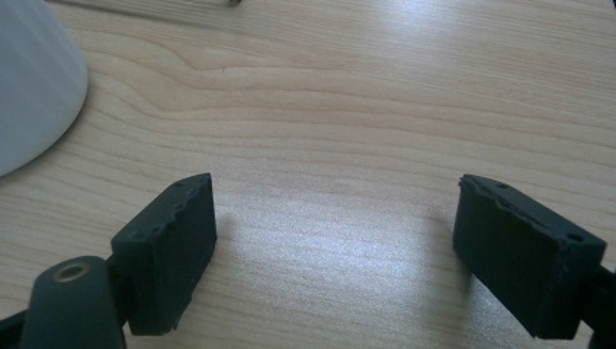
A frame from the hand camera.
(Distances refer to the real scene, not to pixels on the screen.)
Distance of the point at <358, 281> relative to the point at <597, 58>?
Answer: 15.4 centimetres
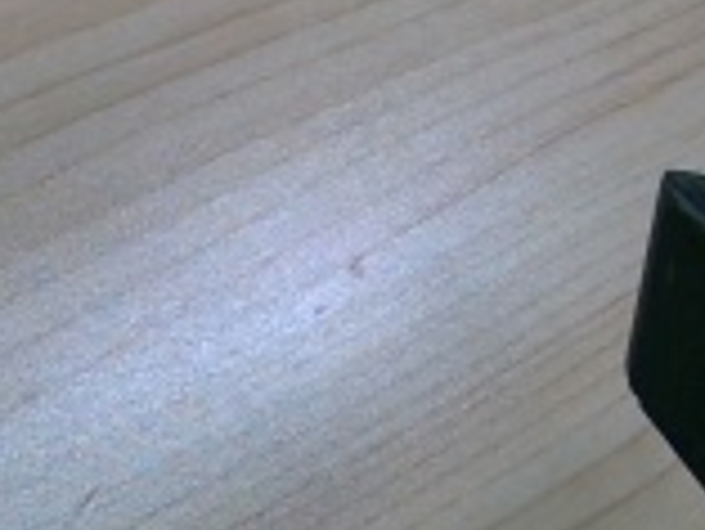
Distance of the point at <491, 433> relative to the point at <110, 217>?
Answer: 5.9 centimetres
